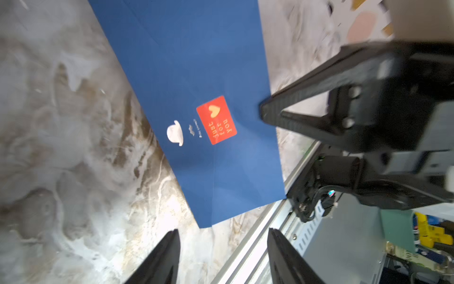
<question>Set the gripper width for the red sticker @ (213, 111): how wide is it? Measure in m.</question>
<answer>A grasp on the red sticker @ (213, 111) requires a jaw opening of about 0.025 m.</answer>
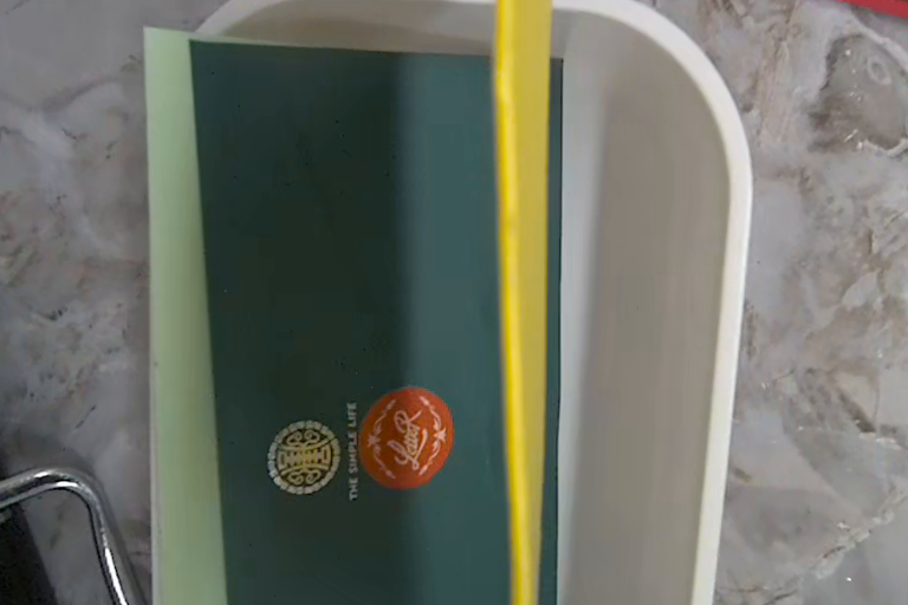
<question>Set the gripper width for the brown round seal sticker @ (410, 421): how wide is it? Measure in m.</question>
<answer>A grasp on the brown round seal sticker @ (410, 421) requires a jaw opening of about 0.029 m.</answer>
